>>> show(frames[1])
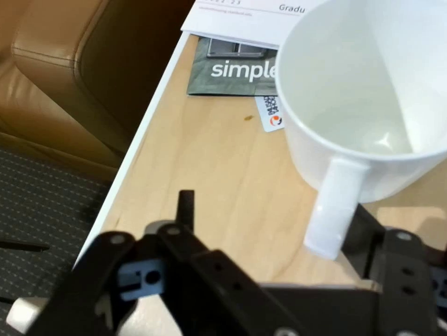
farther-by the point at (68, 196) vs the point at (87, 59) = 778 mm
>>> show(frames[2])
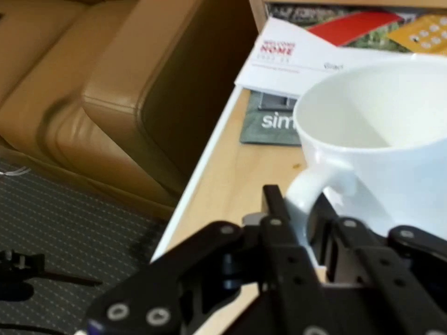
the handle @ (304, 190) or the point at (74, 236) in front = the handle @ (304, 190)
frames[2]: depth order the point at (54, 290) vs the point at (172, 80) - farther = the point at (54, 290)
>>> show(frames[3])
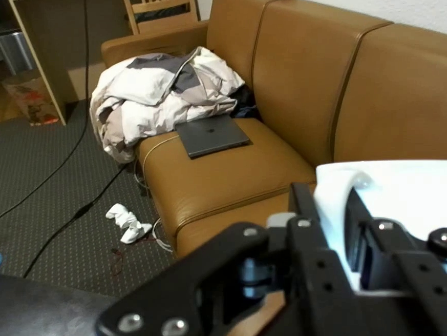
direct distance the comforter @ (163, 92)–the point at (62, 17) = 1633 mm
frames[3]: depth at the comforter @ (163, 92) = 1574 mm
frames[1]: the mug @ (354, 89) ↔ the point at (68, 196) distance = 1097 mm
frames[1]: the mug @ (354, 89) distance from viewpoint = 213 mm
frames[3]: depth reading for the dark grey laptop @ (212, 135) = 1420 mm
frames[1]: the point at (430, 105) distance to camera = 189 mm
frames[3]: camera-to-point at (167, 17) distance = 2706 mm
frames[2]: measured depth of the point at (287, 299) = 78 mm
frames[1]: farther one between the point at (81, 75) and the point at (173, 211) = the point at (81, 75)
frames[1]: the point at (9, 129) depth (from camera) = 779 mm
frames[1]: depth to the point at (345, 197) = 142 mm
